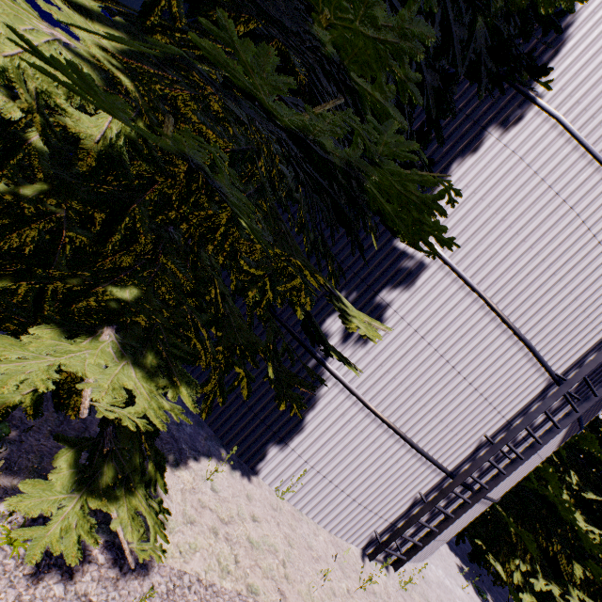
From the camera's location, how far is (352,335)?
6.05 meters

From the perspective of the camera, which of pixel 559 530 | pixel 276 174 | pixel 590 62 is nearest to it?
pixel 276 174

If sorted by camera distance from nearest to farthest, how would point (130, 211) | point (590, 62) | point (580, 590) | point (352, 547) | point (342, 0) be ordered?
1. point (342, 0)
2. point (130, 211)
3. point (590, 62)
4. point (352, 547)
5. point (580, 590)

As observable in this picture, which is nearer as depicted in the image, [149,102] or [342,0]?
[342,0]

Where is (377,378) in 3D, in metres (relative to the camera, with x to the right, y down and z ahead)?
(1.55, 1.57, 6.11)

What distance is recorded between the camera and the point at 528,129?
18.0 ft

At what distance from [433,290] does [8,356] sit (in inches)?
236

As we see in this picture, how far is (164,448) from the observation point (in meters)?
5.27

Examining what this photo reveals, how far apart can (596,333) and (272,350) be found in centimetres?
681

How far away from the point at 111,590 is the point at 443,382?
592 cm

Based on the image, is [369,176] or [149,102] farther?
[149,102]

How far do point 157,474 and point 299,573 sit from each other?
11.0ft

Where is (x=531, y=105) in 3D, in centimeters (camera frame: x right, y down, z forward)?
(421, -356, 548)

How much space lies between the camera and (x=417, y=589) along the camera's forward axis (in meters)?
7.59

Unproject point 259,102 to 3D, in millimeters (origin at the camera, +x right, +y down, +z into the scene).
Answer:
(-313, -1487, 2250)

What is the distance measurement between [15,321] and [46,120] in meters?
2.47

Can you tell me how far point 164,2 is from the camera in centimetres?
314

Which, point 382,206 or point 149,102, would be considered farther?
point 382,206

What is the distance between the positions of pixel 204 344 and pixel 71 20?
3.74 meters

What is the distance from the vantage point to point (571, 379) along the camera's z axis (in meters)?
6.08

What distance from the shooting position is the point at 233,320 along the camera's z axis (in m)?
5.55

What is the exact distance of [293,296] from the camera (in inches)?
146

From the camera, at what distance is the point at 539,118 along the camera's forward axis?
5461 mm
